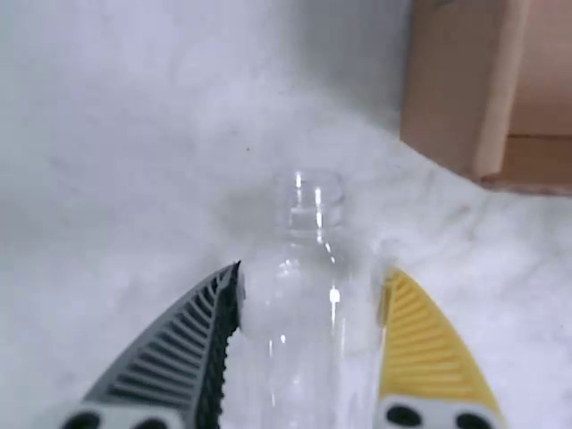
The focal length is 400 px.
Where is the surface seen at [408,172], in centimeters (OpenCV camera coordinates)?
(3.8, -1.4, 12.7)

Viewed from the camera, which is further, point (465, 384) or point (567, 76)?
point (567, 76)

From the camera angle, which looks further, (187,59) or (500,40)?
(187,59)

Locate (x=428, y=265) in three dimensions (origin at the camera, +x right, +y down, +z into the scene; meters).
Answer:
(0.048, 0.016, 0.137)

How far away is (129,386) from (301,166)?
0.252ft

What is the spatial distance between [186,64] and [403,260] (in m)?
0.092

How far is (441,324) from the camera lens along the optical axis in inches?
3.94

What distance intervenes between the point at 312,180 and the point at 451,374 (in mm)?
68

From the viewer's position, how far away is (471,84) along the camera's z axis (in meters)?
0.074

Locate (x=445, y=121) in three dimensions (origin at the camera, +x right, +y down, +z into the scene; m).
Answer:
(0.034, -0.020, 0.086)

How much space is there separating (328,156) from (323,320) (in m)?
0.056

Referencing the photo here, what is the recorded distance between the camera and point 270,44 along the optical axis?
117 mm

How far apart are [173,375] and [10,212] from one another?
89 mm

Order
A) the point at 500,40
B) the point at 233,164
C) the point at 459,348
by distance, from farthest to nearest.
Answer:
the point at 233,164
the point at 459,348
the point at 500,40

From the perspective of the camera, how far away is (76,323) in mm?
144

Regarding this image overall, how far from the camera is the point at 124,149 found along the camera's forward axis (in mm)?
125

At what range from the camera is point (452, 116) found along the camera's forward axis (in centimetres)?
8.2

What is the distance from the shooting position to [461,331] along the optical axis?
0.472 ft

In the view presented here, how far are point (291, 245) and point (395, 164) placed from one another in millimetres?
42

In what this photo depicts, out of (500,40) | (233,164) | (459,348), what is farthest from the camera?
(233,164)

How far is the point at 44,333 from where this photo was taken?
0.145 m

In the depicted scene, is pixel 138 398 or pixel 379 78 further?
pixel 379 78

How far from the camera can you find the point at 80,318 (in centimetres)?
14.3
